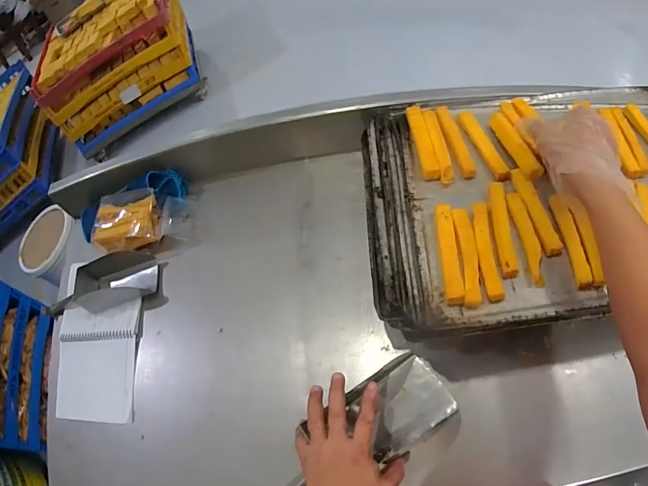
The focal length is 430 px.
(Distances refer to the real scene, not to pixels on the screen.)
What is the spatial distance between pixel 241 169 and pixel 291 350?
347mm

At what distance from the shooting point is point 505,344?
537 mm

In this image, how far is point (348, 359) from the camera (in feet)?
1.899

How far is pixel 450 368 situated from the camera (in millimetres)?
549

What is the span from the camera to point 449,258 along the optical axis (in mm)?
468

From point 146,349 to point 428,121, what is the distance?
1.846 feet

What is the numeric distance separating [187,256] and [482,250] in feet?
1.616

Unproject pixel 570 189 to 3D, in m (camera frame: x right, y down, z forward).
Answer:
(0.247, -0.062, 0.388)

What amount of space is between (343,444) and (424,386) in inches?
6.03

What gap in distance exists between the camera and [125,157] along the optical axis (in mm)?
1839

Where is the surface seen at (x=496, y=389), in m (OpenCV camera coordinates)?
(0.231, 0.200, 0.528)

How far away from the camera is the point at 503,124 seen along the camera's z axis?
54.0cm

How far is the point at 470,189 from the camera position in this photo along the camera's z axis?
52.7 centimetres

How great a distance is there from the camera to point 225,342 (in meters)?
0.639

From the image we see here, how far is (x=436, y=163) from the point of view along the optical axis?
53.3cm

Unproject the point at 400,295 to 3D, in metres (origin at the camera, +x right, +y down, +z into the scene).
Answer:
(0.089, 0.061, 0.494)
